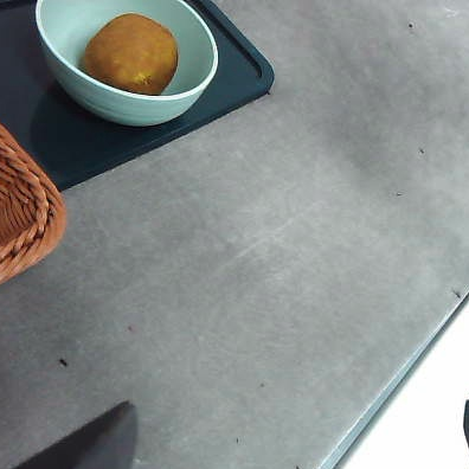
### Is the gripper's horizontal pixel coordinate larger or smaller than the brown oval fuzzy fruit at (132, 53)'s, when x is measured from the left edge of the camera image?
larger

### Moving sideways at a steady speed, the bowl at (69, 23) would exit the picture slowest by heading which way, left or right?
right

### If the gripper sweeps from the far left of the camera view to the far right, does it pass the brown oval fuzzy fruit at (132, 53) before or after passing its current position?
before

